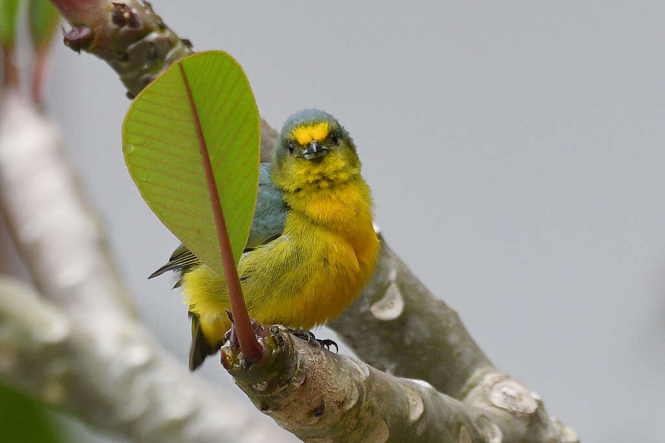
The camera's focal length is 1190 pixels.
The width across the green leaf at column 182, row 153 works out to 3.9 centimetres.
The z-distance from the camera to the green leaf at column 182, row 153 is 34.7 centimetres.
